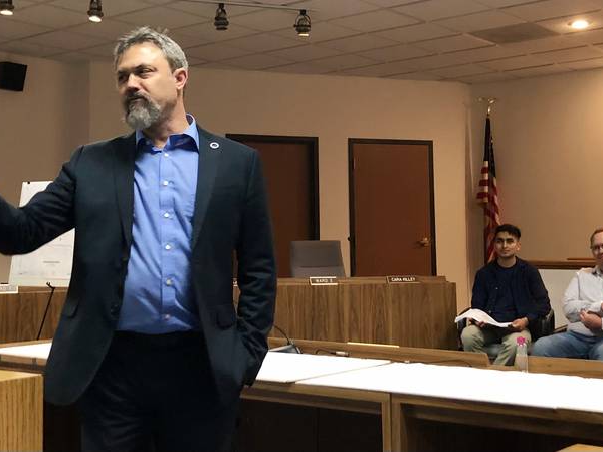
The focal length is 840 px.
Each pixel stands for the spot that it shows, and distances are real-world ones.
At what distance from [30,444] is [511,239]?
15.5ft

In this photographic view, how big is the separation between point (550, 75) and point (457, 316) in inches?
153

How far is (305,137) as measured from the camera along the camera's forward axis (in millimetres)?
8097

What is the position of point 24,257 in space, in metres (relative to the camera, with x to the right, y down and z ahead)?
(-1.32, 0.15, 3.98)

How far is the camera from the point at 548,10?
6.04 metres

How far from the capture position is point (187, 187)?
165cm

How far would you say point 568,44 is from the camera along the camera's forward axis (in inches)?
280

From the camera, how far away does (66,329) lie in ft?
5.11

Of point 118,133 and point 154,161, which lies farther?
point 118,133

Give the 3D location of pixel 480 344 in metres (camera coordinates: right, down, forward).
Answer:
(1.09, 0.72, 5.13)

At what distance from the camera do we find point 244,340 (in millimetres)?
1655

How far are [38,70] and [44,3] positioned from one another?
1.66 metres

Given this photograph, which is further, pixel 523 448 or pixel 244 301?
pixel 523 448

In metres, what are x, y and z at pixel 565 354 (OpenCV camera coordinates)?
(1.47, 0.71, 4.72)

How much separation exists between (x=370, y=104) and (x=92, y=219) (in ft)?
22.8

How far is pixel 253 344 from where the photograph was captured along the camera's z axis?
1664 millimetres

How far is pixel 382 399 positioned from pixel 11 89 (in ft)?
19.2

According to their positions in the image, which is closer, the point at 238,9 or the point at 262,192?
the point at 262,192

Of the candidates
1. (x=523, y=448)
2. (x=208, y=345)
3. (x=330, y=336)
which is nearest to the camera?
(x=208, y=345)

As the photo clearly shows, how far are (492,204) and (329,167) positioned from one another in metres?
1.75

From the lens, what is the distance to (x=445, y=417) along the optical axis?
1859 mm

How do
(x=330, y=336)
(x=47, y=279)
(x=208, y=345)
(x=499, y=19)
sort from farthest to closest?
(x=499, y=19), (x=330, y=336), (x=47, y=279), (x=208, y=345)

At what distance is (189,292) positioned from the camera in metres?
1.58
